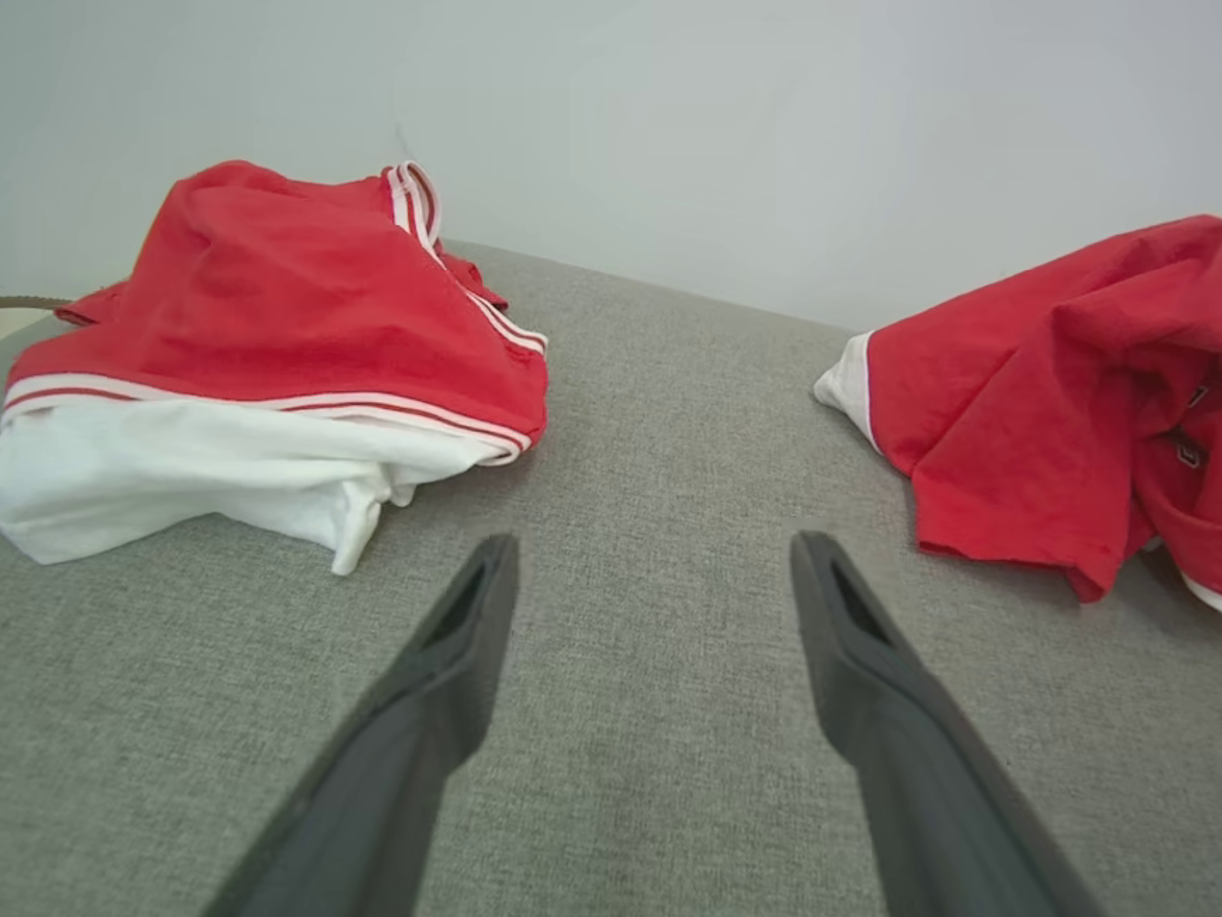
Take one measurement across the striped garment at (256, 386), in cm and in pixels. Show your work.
True size ~ 16.2 cm
Endpoints: (25, 554), (443, 251)
Apparent size = sqrt((443 - 25)**2 + (554 - 251)**2) = 516 px
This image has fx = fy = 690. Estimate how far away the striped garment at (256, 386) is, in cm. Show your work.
Distance from the camera = focal length * true size / apparent size = 690 * 16.2 / 516 = 21.7 cm
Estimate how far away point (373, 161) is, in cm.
58.7
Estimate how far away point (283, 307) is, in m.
0.219
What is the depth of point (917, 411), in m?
0.276
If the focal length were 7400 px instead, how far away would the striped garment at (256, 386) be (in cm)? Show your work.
Distance from the camera = focal length * true size / apparent size = 7400 * 16.2 / 516 = 232.3 cm
